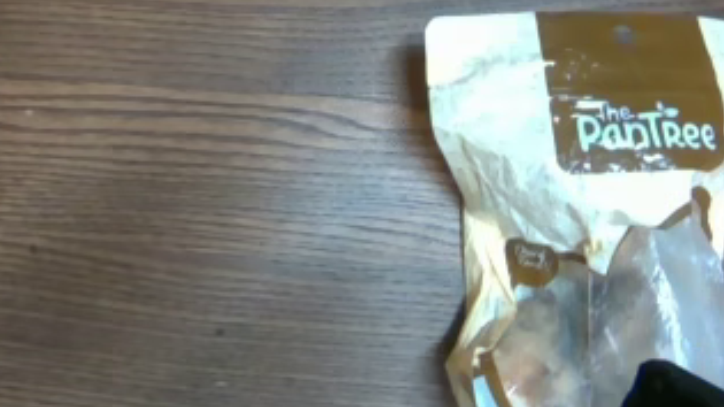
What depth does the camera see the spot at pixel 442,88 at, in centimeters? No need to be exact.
The spot at pixel 442,88 sits about 30cm away.
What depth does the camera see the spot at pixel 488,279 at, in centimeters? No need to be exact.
The spot at pixel 488,279 sits about 32cm away.
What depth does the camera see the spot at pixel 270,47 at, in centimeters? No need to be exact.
The spot at pixel 270,47 sits about 33cm away.
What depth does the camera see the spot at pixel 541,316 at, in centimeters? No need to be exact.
The spot at pixel 541,316 sits about 31cm away.
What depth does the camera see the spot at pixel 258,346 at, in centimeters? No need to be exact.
The spot at pixel 258,346 sits about 32cm away.
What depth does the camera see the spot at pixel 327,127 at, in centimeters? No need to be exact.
The spot at pixel 327,127 sits about 33cm away.
